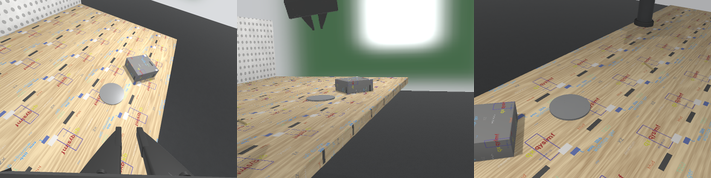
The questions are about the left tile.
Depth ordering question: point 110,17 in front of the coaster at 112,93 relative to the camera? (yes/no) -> No
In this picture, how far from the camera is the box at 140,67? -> About 15.9 inches
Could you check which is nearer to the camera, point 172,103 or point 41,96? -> Point 41,96
